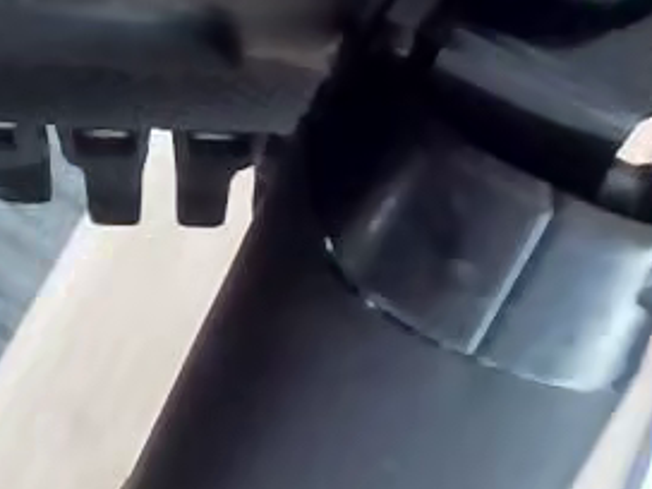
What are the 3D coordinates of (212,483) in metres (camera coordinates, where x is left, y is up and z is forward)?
(0.008, -0.017, 0.048)

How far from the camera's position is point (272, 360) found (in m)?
0.05

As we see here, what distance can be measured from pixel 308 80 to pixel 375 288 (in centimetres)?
2.5

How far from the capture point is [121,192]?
0.526 feet

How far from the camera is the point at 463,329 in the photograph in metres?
0.05

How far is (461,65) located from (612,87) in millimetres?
11

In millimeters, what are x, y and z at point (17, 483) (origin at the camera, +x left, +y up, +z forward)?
(261, -201, 559)

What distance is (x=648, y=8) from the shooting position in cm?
5.7

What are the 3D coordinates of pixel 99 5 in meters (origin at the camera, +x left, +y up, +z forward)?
(0.015, 0.015, 0.047)

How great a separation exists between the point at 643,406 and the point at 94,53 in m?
0.42

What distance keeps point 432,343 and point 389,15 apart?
0.074 ft

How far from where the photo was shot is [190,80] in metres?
0.06

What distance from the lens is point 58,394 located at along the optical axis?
0.58 metres

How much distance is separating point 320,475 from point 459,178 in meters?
0.02

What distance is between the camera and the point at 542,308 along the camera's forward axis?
47 millimetres

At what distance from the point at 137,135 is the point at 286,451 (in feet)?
0.34

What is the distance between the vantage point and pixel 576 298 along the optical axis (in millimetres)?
47

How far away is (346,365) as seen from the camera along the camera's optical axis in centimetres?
4.6
